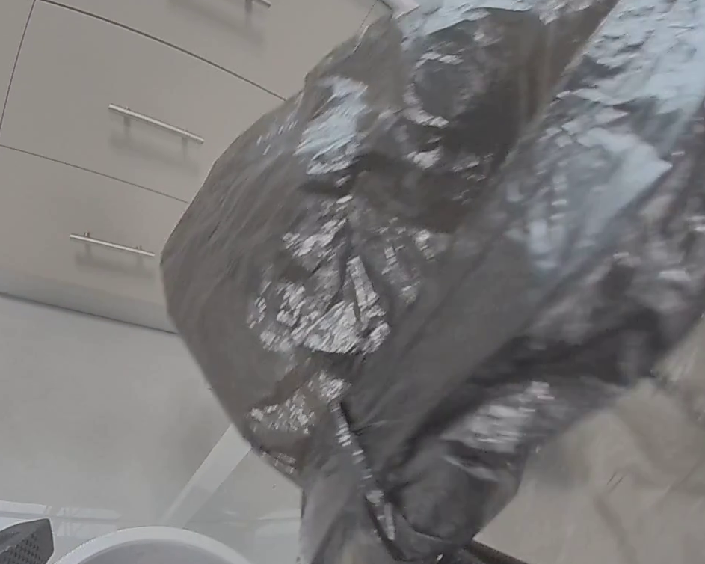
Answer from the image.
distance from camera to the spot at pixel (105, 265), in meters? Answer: 0.601 m
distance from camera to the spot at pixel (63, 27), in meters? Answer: 0.381 m
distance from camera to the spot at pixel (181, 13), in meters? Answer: 0.456 m
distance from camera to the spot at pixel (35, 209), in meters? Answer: 0.484 m
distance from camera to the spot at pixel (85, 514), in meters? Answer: 0.382 m
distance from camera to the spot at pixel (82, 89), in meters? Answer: 0.438 m
